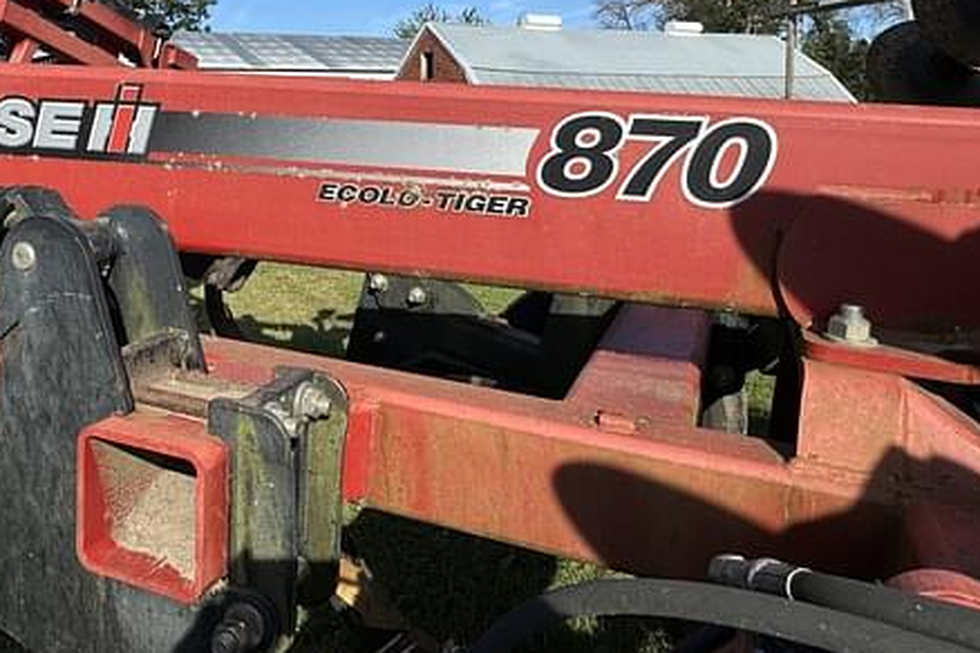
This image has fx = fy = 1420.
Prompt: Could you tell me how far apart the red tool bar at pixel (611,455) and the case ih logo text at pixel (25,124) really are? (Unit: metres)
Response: Around 0.71 meters.

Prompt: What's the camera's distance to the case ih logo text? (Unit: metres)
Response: Around 1.52 meters.

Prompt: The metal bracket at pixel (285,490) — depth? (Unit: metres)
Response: Around 1.11 meters.

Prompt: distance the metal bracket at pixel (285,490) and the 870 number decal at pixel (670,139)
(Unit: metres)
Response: Around 0.47 meters.

